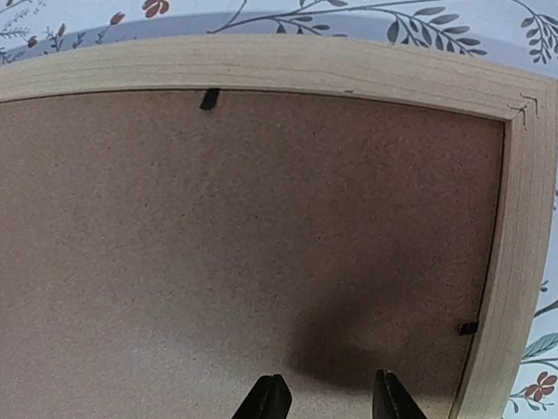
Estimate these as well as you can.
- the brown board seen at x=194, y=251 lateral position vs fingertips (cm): left: 4.2
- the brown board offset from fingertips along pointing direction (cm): 2.7
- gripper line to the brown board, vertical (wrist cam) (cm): up: 3.2
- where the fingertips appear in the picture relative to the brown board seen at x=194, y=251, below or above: below
